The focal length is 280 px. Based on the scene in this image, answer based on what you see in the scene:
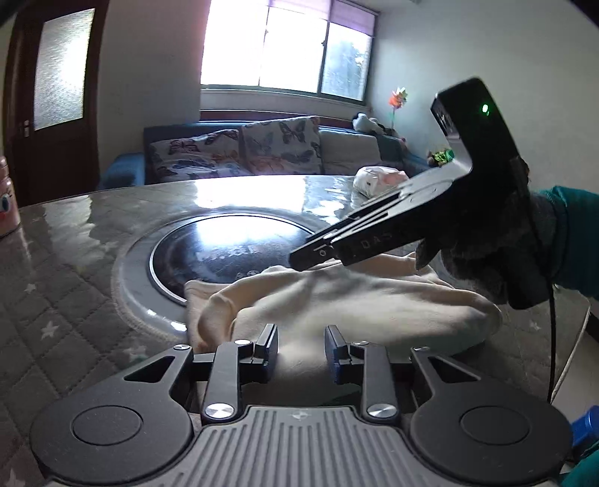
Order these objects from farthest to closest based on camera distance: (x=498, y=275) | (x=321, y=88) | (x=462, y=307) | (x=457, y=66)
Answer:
1. (x=321, y=88)
2. (x=457, y=66)
3. (x=462, y=307)
4. (x=498, y=275)

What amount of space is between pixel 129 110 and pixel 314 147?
4.593 ft

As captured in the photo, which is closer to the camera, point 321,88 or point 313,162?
point 313,162

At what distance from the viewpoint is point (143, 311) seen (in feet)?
0.75

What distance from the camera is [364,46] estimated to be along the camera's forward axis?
2554mm

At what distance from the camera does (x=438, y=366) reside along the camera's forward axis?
3.22 inches

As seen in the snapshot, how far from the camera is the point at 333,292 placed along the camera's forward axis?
23.5 cm

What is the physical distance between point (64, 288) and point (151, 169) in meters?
1.54

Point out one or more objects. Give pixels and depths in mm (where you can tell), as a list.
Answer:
- table (75, 281): 241 mm
- cream garment (356, 300)

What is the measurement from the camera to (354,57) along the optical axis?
2.60 metres

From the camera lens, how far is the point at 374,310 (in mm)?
212

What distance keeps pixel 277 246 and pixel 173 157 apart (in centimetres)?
153.4

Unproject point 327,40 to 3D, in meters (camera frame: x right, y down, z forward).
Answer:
(0.288, -2.487, 2.356)

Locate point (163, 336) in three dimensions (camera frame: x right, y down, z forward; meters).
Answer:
(-0.115, 0.060, 0.207)

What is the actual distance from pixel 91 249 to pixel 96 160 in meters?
1.78

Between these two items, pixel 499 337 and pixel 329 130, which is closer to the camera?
pixel 499 337

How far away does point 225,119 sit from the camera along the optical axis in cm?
198.9

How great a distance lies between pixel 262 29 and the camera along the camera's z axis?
2.03 m
